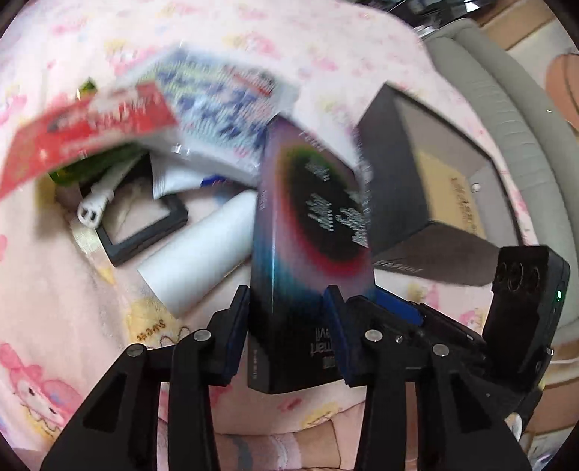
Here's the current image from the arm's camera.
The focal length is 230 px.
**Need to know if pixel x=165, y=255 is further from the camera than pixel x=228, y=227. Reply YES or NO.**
NO

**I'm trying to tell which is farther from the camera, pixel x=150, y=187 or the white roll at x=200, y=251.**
Pixel x=150, y=187

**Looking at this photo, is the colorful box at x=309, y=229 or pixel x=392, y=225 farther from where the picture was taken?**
Pixel x=392, y=225

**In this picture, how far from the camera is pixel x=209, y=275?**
138 millimeters

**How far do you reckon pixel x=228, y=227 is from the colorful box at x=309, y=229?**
53 millimeters

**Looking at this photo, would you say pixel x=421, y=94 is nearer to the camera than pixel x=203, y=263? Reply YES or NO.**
NO

